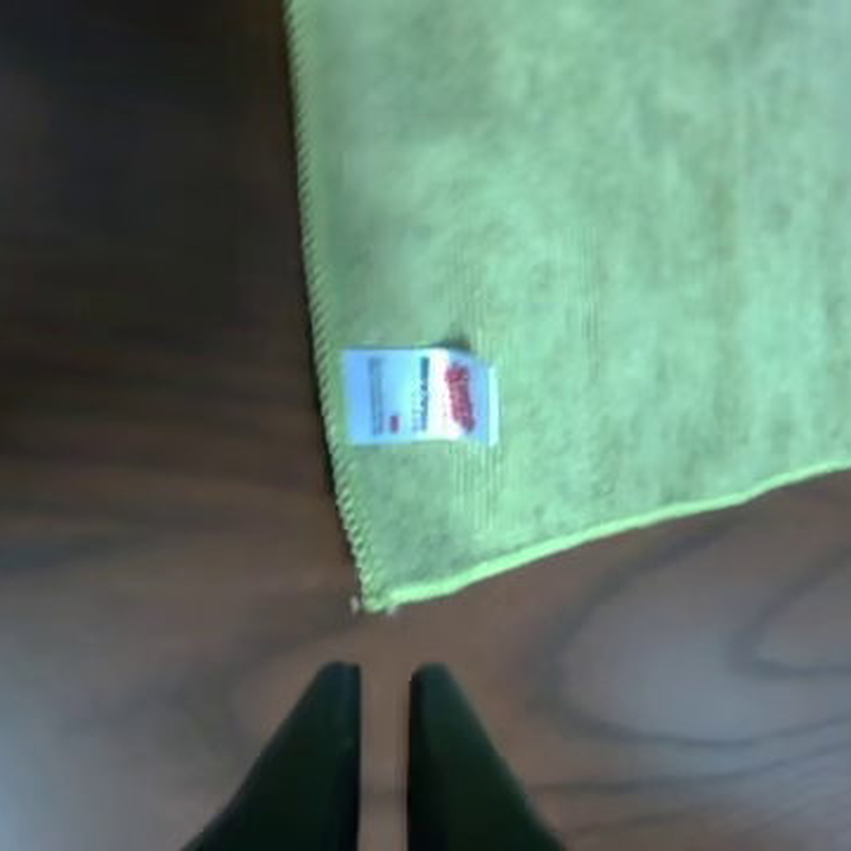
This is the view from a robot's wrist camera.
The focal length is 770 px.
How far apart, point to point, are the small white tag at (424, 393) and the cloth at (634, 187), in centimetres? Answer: 9.2
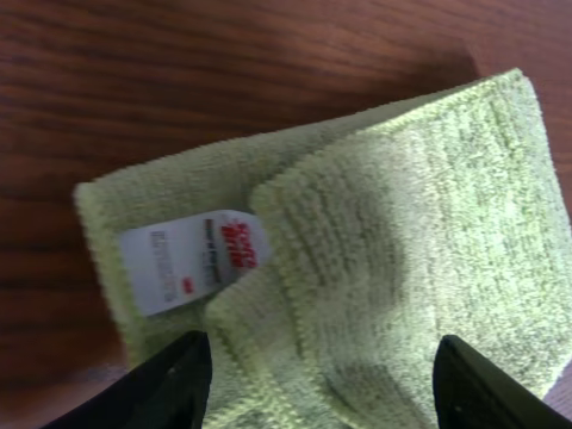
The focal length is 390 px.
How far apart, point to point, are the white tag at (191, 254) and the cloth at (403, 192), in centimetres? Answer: 6.0
